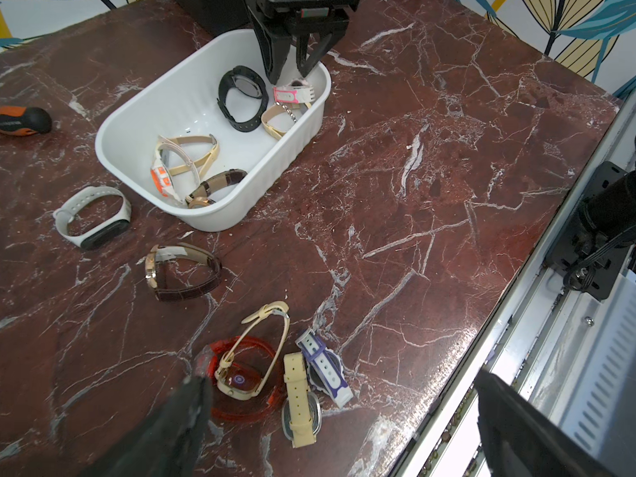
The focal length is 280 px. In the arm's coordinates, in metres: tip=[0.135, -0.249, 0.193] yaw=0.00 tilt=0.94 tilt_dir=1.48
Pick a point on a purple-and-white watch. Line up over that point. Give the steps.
Purple-and-white watch: pixel (316, 354)
Where the gripper would land: (321, 380)
Gap right in the image ≈ -0.005 m
Gap up in the image ≈ 0.018 m
Image right, in the arm's axes = (cos(yaw), sin(yaw)) = (cos(0.00), sin(0.00)) = (1.000, 0.000)
Image up, in the arm's axes = (-sin(yaw), cos(yaw)) = (0.000, 1.000)
Move = gap right · image right + gap up · image up = -0.005 · (1.000, 0.000) + 0.018 · (0.000, 1.000) = (-0.005, 0.018) m
New position = tip + move = (0.135, -0.249) + (-0.005, 0.018) = (0.130, -0.231) m
Distance to move = √((-0.005)² + 0.018²) = 0.019 m
Lined up before moving (within 0.02 m)? 0.019 < 0.02, so yes
